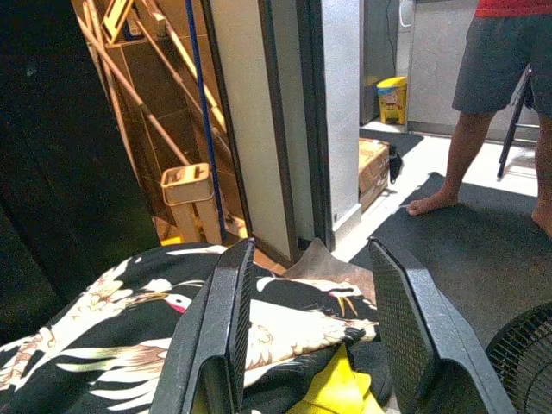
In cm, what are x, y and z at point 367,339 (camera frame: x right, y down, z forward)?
(6.5, 9.9, 25.2)

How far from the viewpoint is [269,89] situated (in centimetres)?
89.1

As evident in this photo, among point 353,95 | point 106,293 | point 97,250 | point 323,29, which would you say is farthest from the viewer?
point 353,95

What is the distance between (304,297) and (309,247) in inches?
34.94

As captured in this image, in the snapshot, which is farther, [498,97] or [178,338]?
[498,97]

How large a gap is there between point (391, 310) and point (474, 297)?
1.036 m

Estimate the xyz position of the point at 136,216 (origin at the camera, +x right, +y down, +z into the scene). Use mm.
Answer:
(-176, 16, 433)

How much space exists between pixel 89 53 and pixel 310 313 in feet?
1.101

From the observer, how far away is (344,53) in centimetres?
101.2

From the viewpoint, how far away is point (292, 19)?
89.5 cm

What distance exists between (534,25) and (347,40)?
492mm

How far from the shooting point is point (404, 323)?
0.265ft

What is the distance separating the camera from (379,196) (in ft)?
4.791

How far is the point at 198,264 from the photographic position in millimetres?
309

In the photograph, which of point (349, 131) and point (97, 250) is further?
point (349, 131)

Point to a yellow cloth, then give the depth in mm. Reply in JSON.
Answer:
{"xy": [332, 389], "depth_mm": 228}

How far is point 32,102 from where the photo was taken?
1.076 feet

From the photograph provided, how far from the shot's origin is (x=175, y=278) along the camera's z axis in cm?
28.7
